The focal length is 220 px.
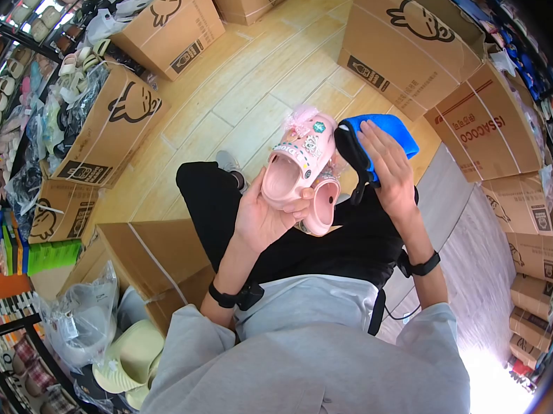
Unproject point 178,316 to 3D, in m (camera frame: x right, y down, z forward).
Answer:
(-0.191, 0.217, 0.351)

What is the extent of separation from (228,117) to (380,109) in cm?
91.6

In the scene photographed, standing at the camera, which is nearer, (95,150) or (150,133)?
(95,150)

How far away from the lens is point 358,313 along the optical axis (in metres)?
0.44

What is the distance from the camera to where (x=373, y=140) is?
281 mm

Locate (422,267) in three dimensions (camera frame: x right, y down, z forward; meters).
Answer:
(0.274, 0.108, 0.319)

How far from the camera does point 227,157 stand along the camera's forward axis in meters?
1.09

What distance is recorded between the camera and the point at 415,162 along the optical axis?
1.12m

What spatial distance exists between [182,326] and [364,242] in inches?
19.14

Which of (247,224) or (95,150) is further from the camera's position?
(95,150)

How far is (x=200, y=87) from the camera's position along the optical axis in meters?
1.18

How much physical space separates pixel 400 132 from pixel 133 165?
1.50 meters

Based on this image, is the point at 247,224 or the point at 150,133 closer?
the point at 247,224

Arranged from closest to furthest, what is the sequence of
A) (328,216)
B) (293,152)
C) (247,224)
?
1. (293,152)
2. (247,224)
3. (328,216)

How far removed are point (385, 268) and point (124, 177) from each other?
1.55m

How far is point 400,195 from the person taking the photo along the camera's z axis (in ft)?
0.94

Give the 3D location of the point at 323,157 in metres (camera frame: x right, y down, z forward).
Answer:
(0.070, -0.073, 0.307)

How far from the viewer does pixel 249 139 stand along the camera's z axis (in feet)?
3.68

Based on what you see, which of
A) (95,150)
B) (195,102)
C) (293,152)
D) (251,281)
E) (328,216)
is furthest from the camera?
(195,102)

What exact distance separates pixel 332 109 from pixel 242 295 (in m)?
1.09

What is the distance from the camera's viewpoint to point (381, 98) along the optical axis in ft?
3.65

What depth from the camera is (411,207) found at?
31.1 cm

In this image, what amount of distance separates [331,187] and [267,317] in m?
0.30
